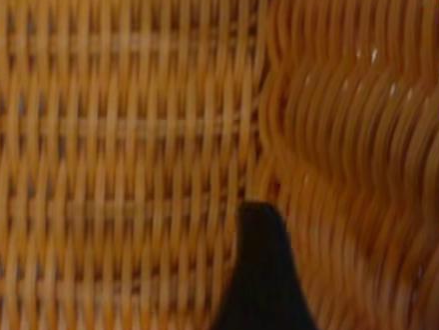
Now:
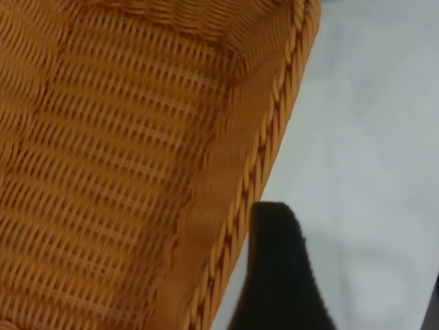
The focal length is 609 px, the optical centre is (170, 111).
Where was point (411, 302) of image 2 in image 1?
out of view
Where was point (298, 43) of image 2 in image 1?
out of view
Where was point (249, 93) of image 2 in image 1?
out of view
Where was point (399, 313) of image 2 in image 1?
out of view
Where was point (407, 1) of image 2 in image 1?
out of view
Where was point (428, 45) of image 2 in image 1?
out of view
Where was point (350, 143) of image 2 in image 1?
out of view
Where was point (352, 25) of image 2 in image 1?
out of view
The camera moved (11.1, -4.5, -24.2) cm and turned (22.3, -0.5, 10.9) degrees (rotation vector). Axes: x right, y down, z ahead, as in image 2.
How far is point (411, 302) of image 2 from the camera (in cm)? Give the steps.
Same point in image 1: out of view, so can't triangulate
Depth ≈ 40.5 cm
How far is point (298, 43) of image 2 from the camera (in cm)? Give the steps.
Same point in image 1: out of view, so can't triangulate
Depth ≈ 33.6 cm
